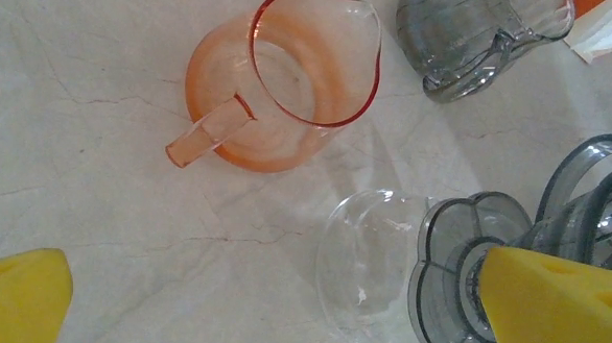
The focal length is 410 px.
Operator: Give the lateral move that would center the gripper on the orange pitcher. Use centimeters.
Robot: right: 0.8
